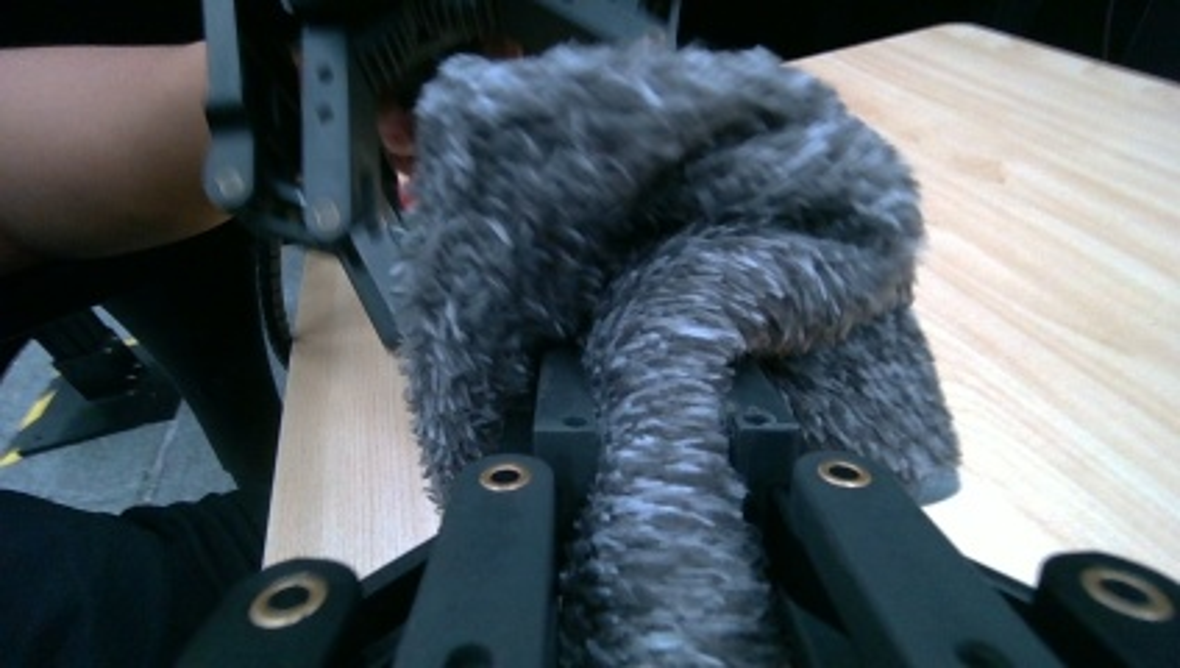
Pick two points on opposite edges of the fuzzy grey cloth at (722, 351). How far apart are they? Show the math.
Actual span ≈ 8.0 cm
Endpoints: (408, 374), (921, 338)
Apparent span = sqrt((921 - 408)^2 + (374 - 338)^2) = 514 px
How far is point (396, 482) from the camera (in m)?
0.247
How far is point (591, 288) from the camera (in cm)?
8.7
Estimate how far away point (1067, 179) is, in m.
0.348
